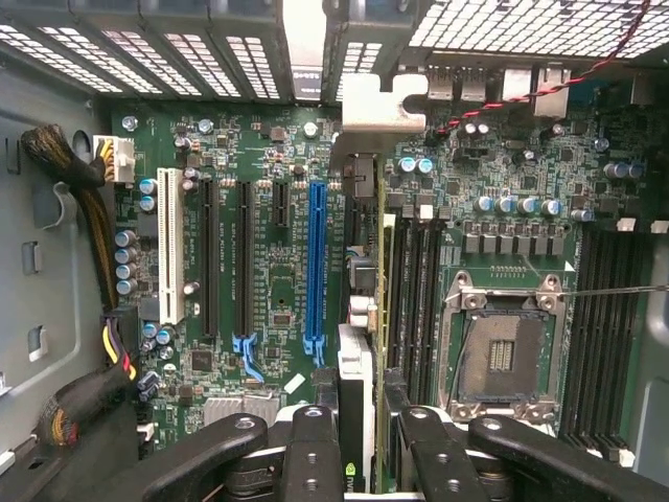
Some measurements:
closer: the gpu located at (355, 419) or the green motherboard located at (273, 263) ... gpu
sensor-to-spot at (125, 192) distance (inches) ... 9
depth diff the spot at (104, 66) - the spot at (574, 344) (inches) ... -3
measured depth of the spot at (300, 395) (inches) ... 10
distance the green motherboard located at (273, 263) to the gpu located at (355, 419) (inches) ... 5
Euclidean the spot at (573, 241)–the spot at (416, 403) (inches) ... 5
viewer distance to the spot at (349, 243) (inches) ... 9
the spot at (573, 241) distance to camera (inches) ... 10
